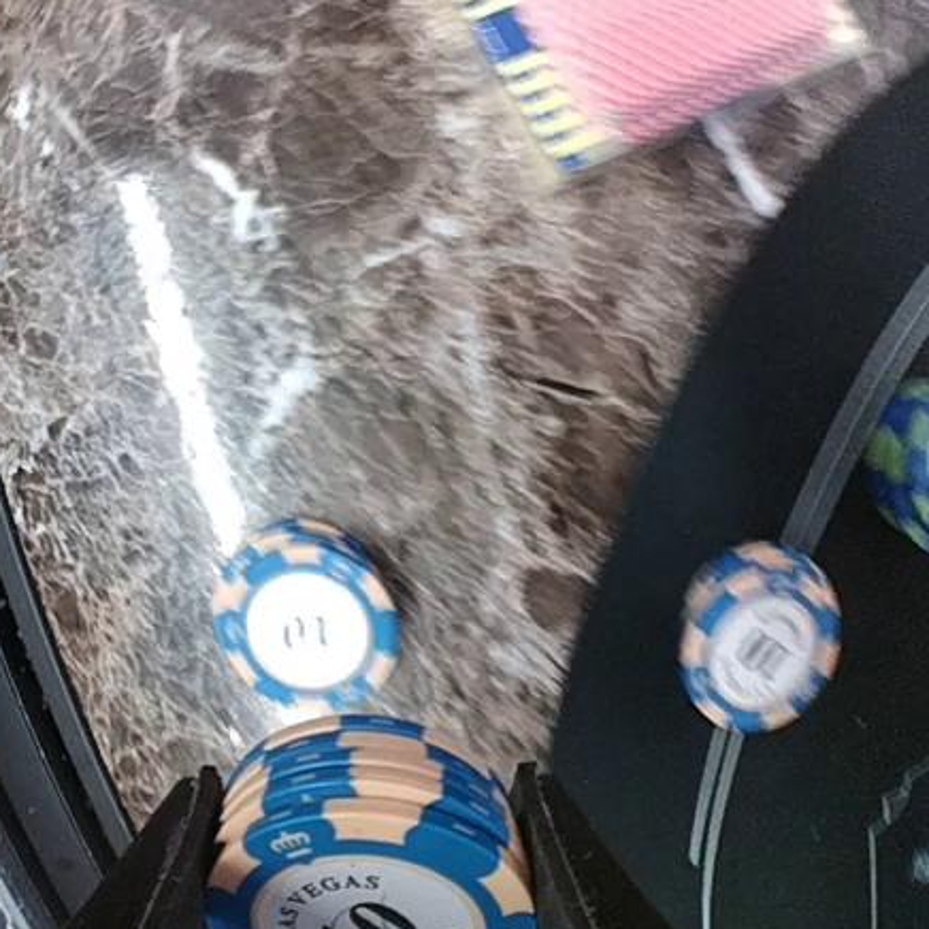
- What's the range from the camera to the single chip? In centimeters, please. Leave out the unit.
= 15.8
- How wide do my fingers need to spread to hold the single chip? In centimeters, please. Leave out the unit.
= 4.4
- How far is the marble tabletop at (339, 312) to the single chip at (307, 627)? In centimeters, please. Leave out the unit.
= 7.1
